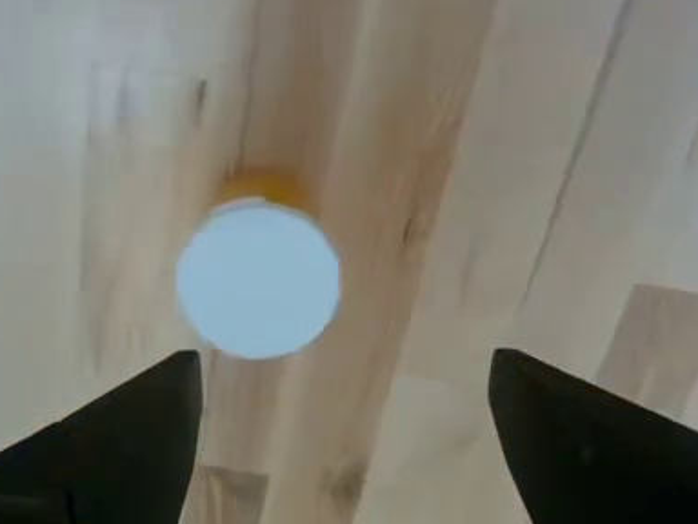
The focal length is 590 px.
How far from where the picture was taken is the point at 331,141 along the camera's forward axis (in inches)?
8.41

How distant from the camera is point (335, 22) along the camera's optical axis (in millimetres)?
201

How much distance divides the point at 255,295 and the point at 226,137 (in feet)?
0.245

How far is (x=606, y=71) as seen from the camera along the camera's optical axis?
0.713 feet

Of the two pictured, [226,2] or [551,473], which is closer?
[551,473]

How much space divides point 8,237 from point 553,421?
203mm

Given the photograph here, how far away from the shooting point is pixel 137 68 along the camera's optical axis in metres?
0.197

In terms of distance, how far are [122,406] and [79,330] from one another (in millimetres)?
167

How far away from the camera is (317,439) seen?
256 mm

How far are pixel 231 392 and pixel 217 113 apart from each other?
0.113 meters

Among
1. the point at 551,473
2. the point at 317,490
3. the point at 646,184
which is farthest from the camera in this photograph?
the point at 317,490

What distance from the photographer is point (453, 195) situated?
0.742ft

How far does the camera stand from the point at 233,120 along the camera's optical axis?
20.7cm

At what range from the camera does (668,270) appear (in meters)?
0.247

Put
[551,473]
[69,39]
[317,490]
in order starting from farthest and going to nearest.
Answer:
[317,490] → [69,39] → [551,473]

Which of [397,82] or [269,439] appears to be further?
[269,439]

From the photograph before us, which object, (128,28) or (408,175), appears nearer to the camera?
(128,28)

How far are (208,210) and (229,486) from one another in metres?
0.128

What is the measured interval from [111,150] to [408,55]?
0.109 meters

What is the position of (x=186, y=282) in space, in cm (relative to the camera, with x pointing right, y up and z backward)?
(-4.4, -0.6, -15.6)

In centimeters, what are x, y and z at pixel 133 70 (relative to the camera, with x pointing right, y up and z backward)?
(-7.4, 6.6, -19.7)

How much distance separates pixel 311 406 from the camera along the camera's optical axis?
0.250 m

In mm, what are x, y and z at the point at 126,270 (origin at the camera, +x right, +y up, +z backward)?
(-86, -3, -220)
